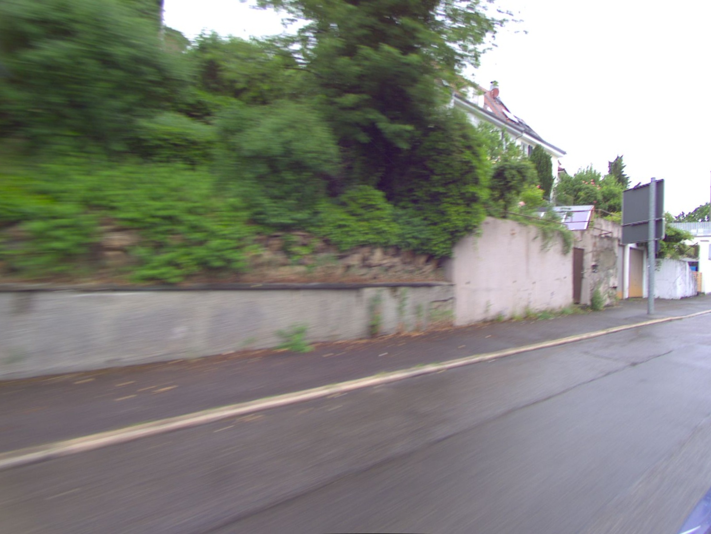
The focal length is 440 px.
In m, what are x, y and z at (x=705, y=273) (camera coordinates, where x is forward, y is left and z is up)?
(24.38, -20.09, -0.36)

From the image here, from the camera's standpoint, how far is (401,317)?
29.8 feet

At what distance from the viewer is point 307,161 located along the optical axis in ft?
24.1

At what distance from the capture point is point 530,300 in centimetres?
1221

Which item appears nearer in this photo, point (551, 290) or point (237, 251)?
point (237, 251)

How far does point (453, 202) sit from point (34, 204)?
743cm

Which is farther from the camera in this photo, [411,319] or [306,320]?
[411,319]

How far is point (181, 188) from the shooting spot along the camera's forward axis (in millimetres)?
6667

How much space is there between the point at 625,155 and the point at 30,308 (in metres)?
60.4

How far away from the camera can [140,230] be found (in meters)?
6.28

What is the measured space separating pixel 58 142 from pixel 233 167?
3.30 metres

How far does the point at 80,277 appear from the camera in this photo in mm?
5795

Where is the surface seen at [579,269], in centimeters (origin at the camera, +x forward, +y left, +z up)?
(1459, -759, -8)

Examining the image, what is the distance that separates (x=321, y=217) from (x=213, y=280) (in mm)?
2282

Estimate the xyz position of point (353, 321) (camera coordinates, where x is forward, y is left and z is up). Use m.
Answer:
(8.30, 0.03, -0.99)

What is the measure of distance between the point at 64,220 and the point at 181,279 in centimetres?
163

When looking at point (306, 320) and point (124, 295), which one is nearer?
point (124, 295)

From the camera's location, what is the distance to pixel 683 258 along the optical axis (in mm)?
21271

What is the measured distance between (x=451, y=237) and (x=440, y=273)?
2.80ft

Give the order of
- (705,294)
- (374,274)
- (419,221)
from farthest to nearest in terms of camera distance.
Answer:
(705,294)
(419,221)
(374,274)

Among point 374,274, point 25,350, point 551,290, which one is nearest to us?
point 25,350

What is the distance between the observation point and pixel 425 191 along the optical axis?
389 inches

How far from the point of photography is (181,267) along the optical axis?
6644 millimetres
